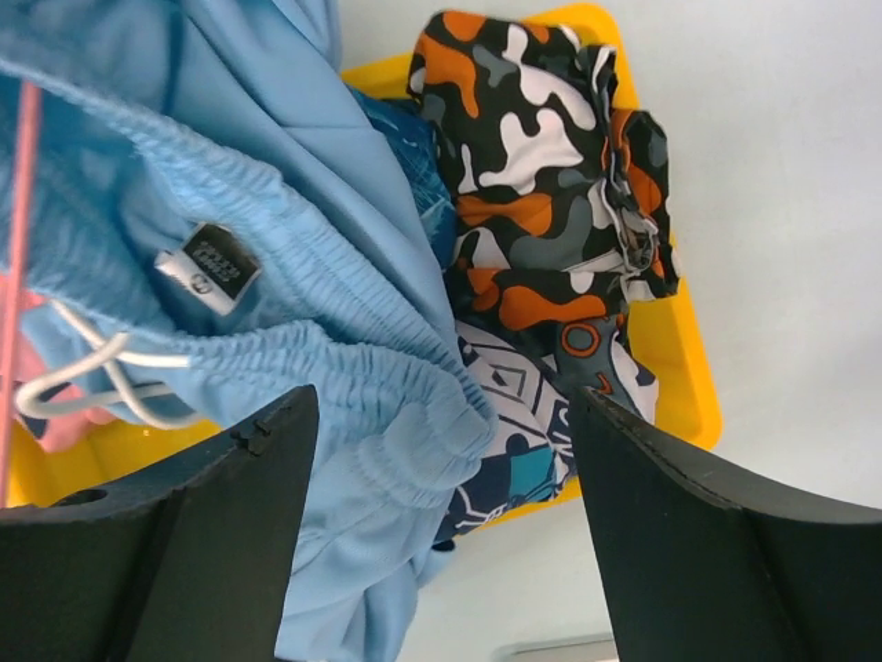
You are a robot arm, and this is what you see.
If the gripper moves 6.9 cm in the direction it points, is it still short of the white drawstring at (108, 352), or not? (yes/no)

No

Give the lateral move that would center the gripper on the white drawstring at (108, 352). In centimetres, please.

13.0 cm left

